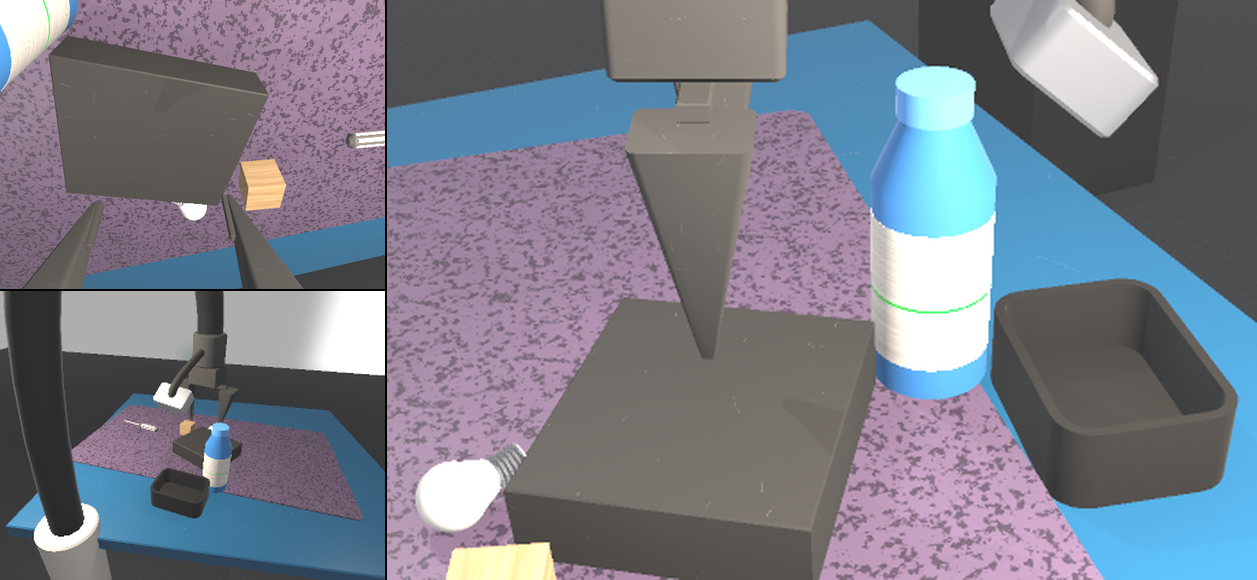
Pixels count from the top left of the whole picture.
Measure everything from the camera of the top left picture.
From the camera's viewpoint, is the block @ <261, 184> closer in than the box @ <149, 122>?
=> no
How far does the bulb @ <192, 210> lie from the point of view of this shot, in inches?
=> The depth is 9.5in.
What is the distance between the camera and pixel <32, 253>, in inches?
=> Maybe 12.3in.
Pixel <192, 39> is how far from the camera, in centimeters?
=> Roughly 16.3cm.
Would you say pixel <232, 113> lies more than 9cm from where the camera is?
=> yes
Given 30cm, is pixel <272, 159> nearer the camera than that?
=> yes
